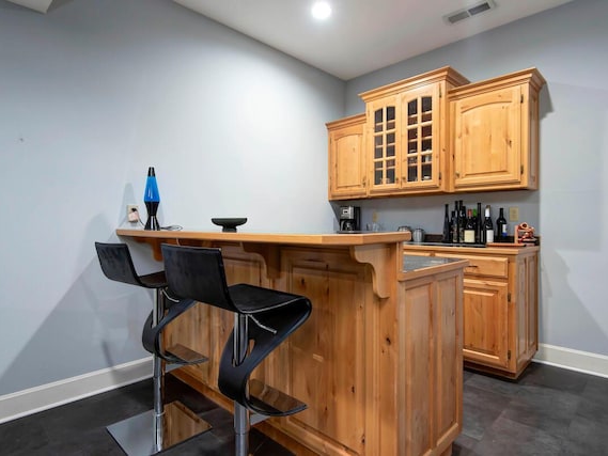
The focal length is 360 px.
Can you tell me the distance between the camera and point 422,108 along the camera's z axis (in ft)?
10.4

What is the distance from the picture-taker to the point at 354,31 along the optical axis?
3.21 m

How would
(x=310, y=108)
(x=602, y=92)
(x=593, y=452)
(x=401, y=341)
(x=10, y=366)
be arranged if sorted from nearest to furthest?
(x=401, y=341)
(x=593, y=452)
(x=10, y=366)
(x=602, y=92)
(x=310, y=108)

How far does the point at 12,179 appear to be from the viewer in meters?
2.09

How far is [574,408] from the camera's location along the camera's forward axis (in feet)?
7.00

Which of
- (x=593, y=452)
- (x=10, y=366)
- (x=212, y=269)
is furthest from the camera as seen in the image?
(x=10, y=366)

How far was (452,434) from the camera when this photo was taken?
1.67 m

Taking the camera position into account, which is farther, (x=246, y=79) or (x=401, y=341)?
(x=246, y=79)

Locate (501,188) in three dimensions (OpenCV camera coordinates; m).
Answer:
(1.57, -0.31, 2.83)

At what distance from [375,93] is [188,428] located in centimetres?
316

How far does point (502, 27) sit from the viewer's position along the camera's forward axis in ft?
10.3

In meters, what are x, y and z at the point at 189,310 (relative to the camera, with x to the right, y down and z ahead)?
(-0.77, 0.55, 2.38)

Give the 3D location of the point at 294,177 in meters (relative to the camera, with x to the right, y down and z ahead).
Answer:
(-0.10, -0.54, 3.80)

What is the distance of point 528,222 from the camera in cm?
298

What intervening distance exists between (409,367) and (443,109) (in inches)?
94.3

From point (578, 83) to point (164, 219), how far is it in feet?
11.0

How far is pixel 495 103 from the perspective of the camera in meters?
2.81

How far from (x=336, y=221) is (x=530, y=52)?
8.12 ft

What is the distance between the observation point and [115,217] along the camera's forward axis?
249 centimetres

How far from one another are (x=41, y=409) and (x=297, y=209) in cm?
262

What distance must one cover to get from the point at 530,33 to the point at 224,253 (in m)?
3.09

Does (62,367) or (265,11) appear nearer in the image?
(62,367)

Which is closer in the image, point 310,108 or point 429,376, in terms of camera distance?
point 429,376
